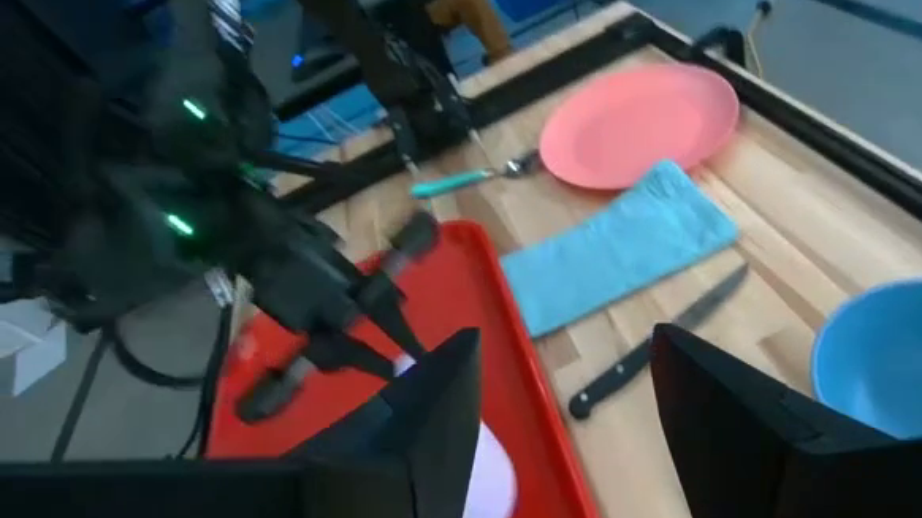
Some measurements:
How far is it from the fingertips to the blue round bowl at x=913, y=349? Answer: 36.7 centimeters.
